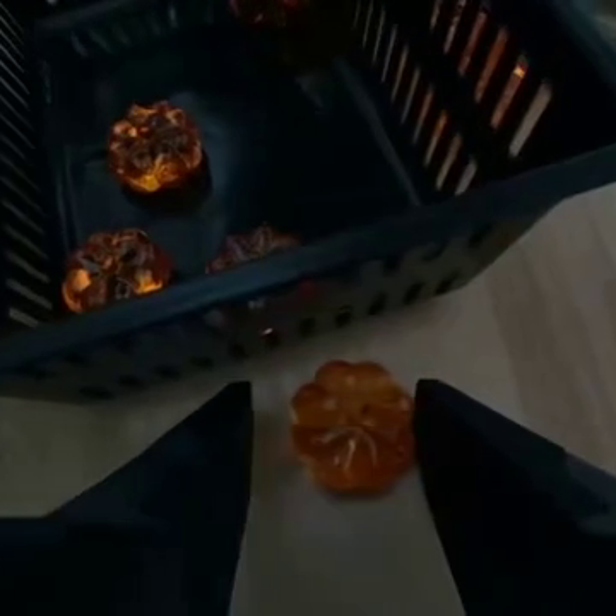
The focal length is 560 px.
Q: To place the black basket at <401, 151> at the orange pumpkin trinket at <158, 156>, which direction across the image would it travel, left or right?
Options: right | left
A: left
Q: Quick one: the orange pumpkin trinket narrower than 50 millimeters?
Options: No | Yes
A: Yes
